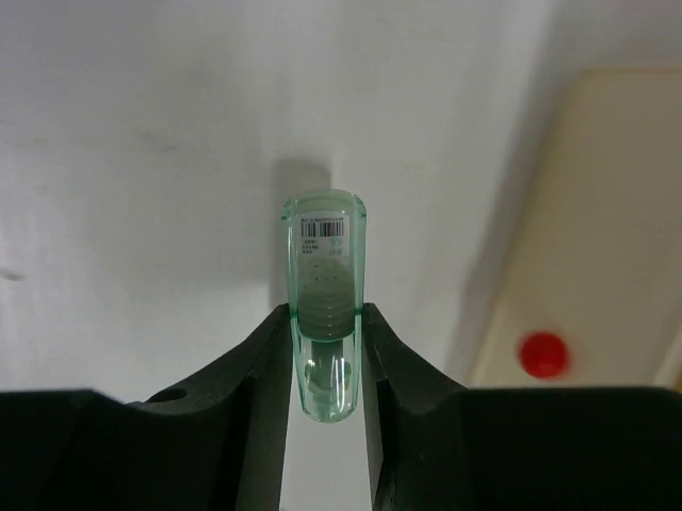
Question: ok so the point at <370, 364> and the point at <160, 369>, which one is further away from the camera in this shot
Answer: The more distant is the point at <160, 369>.

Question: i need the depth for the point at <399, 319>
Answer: That's 191mm.

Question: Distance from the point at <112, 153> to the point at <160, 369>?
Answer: Just about 83mm.

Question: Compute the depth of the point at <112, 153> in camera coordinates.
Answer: I'd estimate 131mm.

